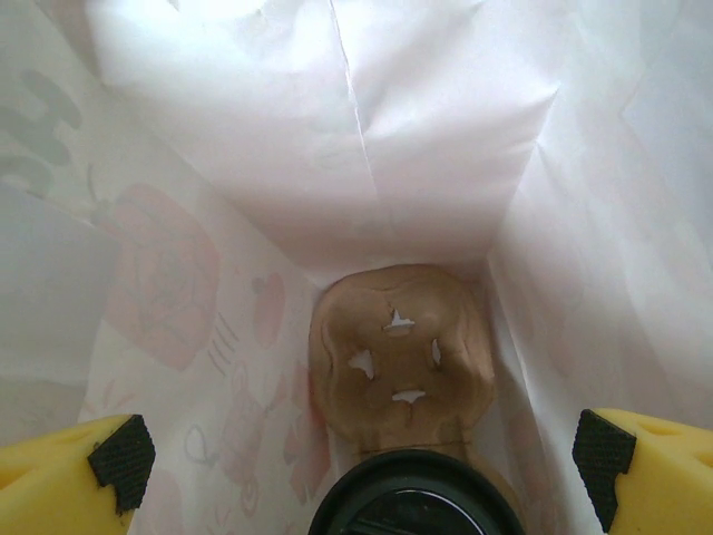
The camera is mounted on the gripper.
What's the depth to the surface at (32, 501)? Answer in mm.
61 mm from the camera.
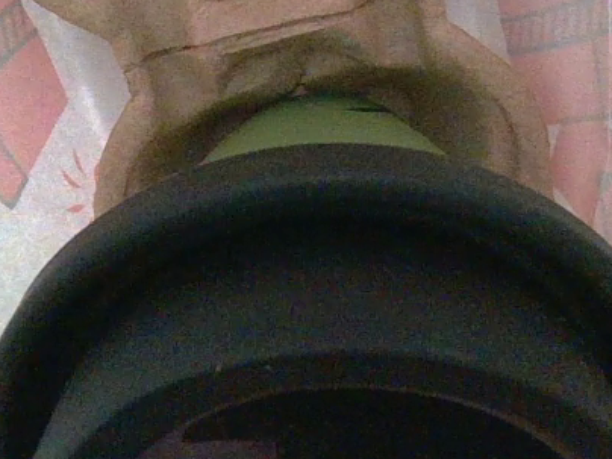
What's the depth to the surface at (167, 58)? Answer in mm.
129 mm from the camera.
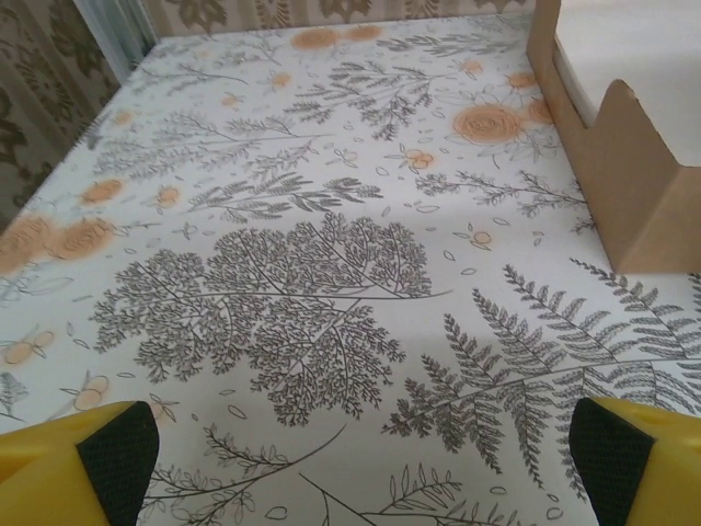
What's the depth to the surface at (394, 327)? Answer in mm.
177 mm from the camera.
